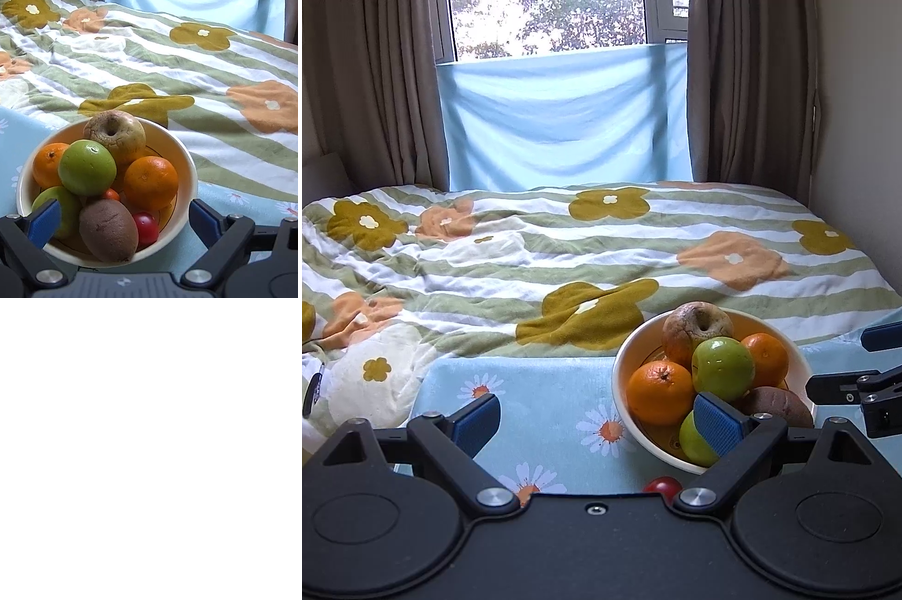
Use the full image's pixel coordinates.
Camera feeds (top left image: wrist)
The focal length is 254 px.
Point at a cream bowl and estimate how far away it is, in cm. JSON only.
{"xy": [185, 151], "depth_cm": 28.6}
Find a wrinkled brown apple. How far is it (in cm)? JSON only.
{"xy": [114, 134], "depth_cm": 27.6}
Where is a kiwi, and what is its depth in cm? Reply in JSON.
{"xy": [108, 230], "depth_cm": 20.2}
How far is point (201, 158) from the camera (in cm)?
54.6
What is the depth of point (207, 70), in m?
0.79
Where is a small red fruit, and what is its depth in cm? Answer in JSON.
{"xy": [146, 228], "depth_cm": 23.1}
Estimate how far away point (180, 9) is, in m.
1.34
